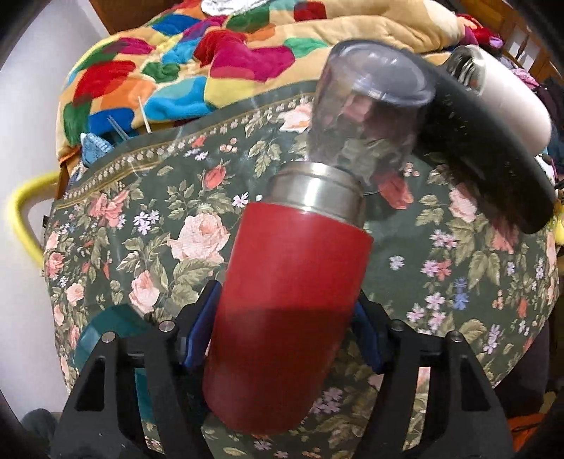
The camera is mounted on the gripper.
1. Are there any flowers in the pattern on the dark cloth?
Yes, the dark cloth is covered in a flower pattern.
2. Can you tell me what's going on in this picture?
A gripper's dark fingers are around a red cylindrical container with a silver-coloured top, above a dark flowered cloth with other containers and a colourful fabric nearby.
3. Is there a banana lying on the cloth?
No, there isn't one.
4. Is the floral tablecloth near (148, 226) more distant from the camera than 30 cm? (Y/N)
N.
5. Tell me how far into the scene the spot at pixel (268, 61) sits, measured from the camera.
30.1 cm.
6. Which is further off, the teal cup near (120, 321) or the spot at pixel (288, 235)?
The teal cup near (120, 321).
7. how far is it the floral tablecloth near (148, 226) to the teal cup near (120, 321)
8.5 cm.
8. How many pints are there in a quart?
There are two pints in a quart.
